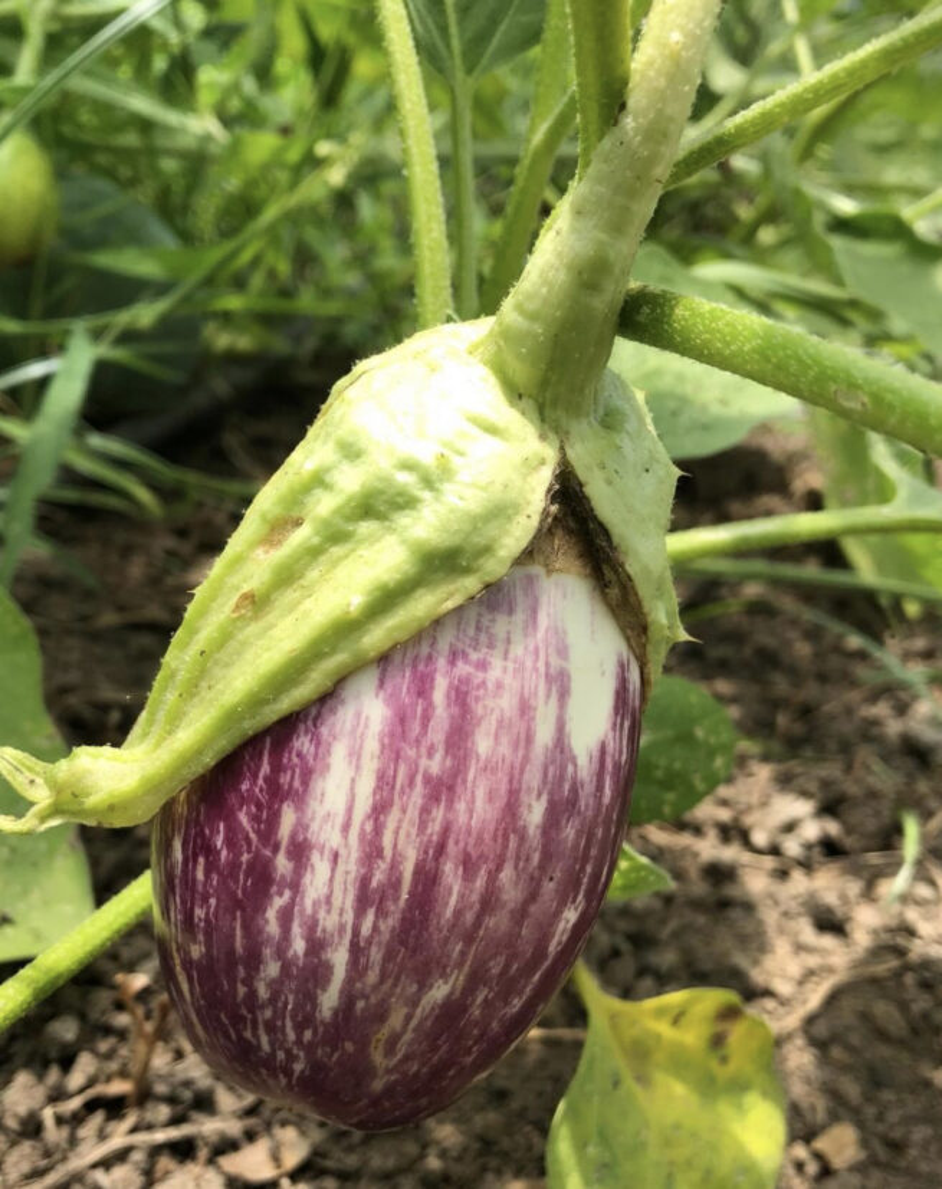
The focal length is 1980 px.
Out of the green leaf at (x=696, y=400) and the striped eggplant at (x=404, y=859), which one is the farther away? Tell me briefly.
The green leaf is the farther one.
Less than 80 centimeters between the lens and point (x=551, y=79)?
yes
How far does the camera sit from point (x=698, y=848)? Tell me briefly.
I'd say 48.8 centimeters.
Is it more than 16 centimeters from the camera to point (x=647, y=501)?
yes
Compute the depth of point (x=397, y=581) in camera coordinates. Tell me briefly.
Somewhere near 29.0 centimeters.
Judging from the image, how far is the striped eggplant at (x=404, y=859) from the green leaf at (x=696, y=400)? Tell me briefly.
About 17.4 centimeters apart.
